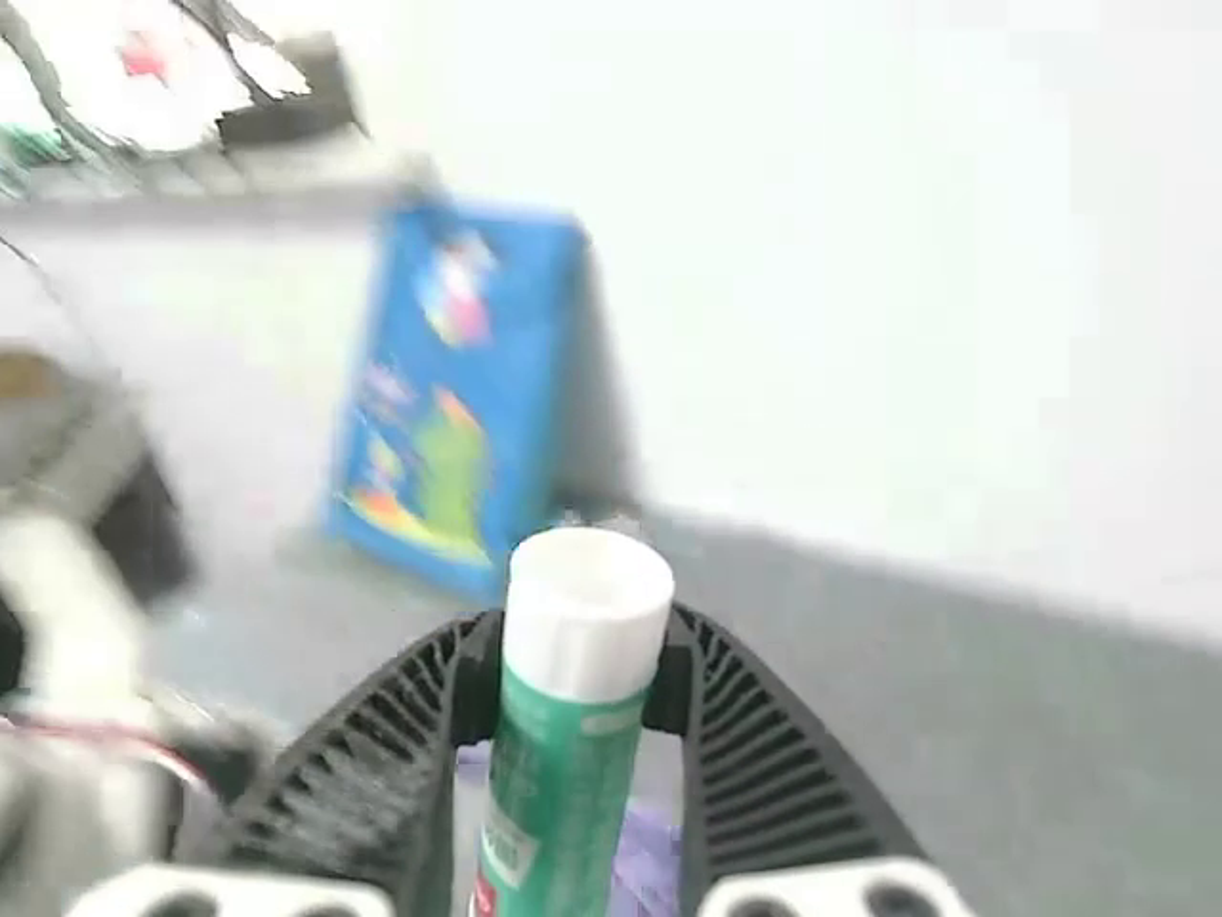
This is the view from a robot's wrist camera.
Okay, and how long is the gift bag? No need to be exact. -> 267 mm
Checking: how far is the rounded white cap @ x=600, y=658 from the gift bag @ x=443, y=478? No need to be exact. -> 545 mm
